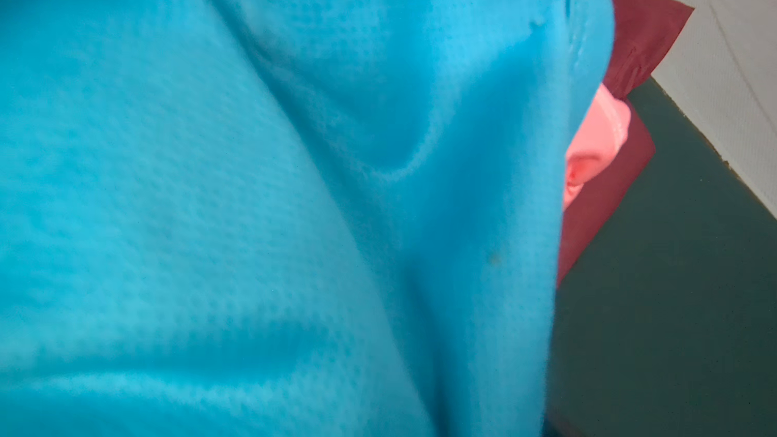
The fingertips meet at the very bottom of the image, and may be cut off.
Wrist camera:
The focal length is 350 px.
TCP delta to the maroon cloth @ (601,195) (cm): right: 14.8 / up: 1.3 / forward: 12.2
